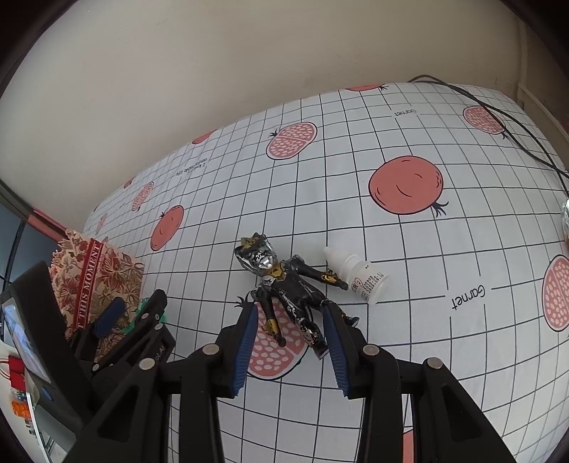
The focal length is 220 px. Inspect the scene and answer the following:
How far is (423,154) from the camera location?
16.5 centimetres

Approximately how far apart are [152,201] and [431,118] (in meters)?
0.438

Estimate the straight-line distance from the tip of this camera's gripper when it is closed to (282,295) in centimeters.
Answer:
1.1

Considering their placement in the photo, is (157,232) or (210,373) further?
(157,232)

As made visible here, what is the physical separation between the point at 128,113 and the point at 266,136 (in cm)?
38.9

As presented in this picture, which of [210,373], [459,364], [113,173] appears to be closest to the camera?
[210,373]

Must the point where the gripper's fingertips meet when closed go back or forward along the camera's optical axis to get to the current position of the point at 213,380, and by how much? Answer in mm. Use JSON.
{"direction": "back", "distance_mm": 65}

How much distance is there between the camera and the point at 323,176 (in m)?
0.197

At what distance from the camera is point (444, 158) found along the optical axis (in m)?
0.154

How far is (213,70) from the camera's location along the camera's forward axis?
27.5 cm

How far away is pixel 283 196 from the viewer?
0.204m

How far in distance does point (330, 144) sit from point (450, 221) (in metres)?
0.144

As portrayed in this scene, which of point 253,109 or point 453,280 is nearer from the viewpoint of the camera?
point 453,280

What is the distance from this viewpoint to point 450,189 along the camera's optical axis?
142mm

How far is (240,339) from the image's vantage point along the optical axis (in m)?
0.085

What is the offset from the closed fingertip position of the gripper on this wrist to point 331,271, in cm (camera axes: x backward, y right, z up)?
(-2.0, 2.9, 2.3)

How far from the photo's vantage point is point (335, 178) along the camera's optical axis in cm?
19.1

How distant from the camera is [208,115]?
369 millimetres

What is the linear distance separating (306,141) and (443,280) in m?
0.198

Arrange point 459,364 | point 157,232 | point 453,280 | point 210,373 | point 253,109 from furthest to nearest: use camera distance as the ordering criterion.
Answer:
point 253,109 > point 157,232 > point 453,280 > point 459,364 > point 210,373

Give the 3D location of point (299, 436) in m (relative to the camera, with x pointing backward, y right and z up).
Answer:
(-0.113, 0.008, -0.130)

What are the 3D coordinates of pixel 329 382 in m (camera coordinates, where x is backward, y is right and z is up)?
(-0.125, 0.027, -0.087)

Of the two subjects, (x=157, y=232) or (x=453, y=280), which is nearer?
(x=453, y=280)

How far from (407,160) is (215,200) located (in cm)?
21.3

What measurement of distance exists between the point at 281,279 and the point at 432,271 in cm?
10.5

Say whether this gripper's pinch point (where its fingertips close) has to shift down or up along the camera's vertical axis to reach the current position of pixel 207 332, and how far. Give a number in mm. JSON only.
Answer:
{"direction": "down", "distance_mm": 35}

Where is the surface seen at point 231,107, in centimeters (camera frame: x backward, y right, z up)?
(-35.5, -11.3, 28.3)
